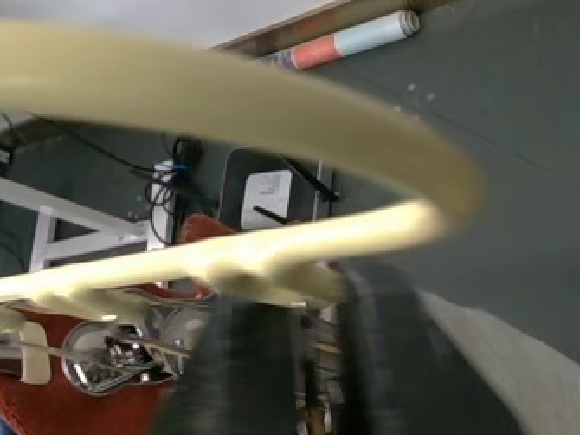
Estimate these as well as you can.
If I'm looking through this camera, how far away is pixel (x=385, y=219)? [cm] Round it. Pixel (x=385, y=219) appears at a camera distance of 7 cm.
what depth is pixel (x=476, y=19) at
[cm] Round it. The range from the camera to pixel (x=476, y=19) is 111 cm.
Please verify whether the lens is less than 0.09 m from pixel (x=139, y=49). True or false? True.
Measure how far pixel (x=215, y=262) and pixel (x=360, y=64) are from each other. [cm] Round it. The actual distance between pixel (x=215, y=262) and pixel (x=360, y=64) is close to 119 cm.
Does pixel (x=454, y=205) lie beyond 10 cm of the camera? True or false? False.
